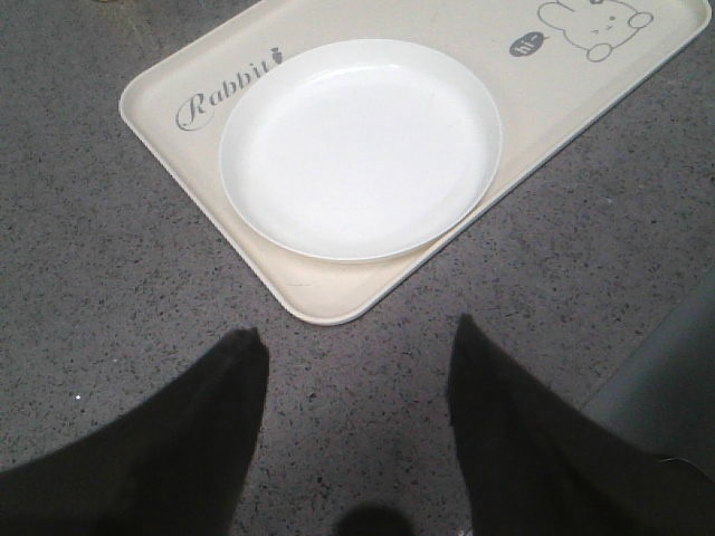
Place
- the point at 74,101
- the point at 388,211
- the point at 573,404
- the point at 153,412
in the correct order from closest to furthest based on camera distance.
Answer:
the point at 153,412 < the point at 573,404 < the point at 388,211 < the point at 74,101

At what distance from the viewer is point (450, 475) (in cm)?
26.6

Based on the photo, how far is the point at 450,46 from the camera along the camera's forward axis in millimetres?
417

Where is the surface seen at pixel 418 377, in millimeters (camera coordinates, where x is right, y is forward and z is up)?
(32, 292, -72)

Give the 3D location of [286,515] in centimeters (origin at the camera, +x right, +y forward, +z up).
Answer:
(-3.5, 26.6, -13.1)

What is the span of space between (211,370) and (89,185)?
1.119 ft

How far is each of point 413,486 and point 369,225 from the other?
150 mm

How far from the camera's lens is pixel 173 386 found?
0.09 m

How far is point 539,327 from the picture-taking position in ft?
0.98

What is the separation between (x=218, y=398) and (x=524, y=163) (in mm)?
304

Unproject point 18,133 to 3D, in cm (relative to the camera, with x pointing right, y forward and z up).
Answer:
(-26.2, 42.5, 8.5)

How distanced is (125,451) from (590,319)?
10.83 inches

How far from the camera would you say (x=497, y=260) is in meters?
0.32

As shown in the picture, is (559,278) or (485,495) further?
(559,278)

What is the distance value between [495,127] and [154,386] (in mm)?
258

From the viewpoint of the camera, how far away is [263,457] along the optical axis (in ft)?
0.92

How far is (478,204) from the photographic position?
1.115 feet

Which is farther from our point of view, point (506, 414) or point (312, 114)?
point (312, 114)

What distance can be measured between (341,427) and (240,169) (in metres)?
0.18

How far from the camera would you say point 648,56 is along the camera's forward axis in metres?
0.39

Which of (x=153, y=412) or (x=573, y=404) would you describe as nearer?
(x=153, y=412)

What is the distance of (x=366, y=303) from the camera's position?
310mm

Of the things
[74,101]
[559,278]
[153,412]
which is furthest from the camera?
[74,101]
